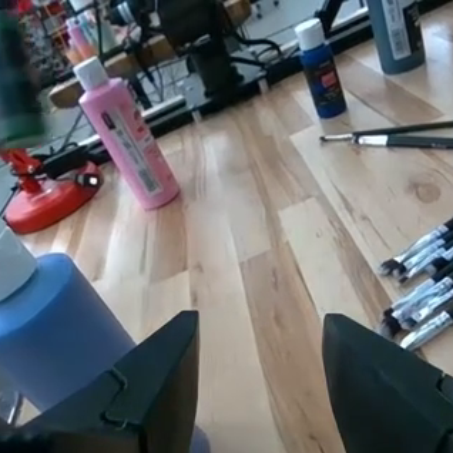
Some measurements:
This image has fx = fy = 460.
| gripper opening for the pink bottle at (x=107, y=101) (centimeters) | 5 |
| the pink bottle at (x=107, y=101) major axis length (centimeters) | 16 |
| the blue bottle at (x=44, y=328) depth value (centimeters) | 17 |
